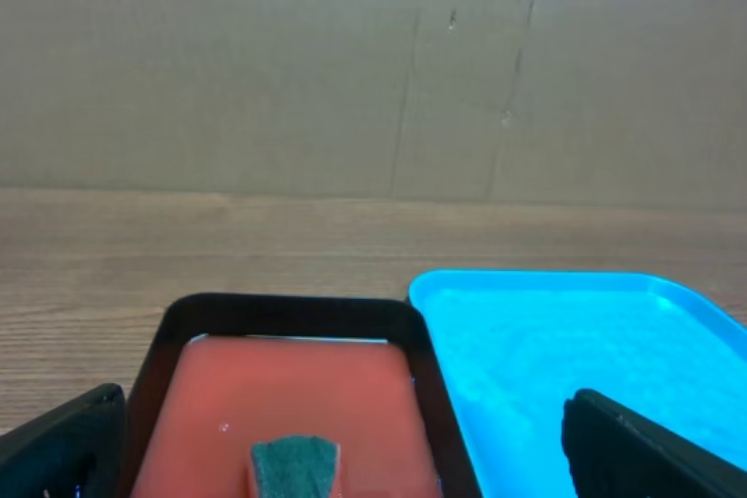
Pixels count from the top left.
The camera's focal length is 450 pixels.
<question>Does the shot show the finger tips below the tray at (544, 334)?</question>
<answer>yes</answer>
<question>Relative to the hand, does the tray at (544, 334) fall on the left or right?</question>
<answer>right</answer>
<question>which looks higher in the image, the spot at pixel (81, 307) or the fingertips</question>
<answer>the spot at pixel (81, 307)</answer>
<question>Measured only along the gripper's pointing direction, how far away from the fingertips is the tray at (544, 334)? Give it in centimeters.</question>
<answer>~24.5cm</answer>
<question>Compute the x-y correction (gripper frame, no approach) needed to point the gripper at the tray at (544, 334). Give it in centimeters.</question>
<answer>right: 17.0cm and down: 16.3cm</answer>
